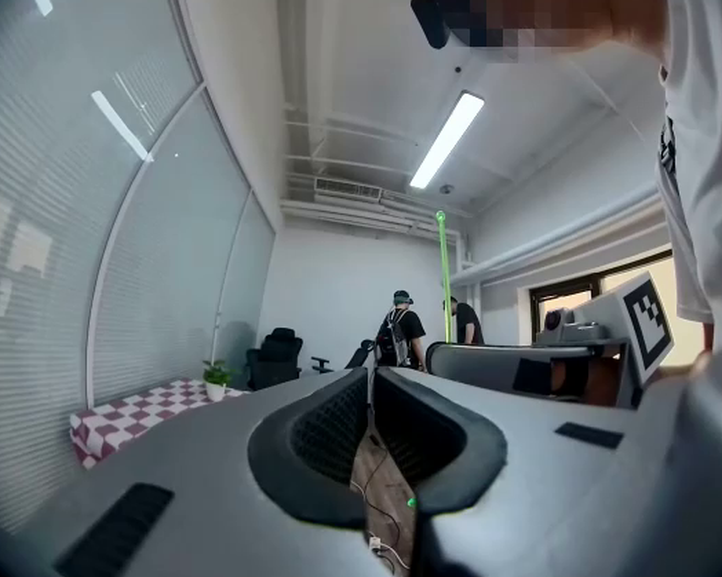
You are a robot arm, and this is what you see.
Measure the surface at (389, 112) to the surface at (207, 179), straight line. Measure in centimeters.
Best guess: 197.3 centimeters.
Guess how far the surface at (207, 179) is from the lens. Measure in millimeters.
Close to 1073 millimeters.
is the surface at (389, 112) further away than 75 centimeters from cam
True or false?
true
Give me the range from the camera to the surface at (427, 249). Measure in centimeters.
The depth is 340.1 centimeters.
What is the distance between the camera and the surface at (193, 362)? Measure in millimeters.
It's 1212 millimeters away.
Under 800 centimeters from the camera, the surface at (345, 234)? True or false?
true
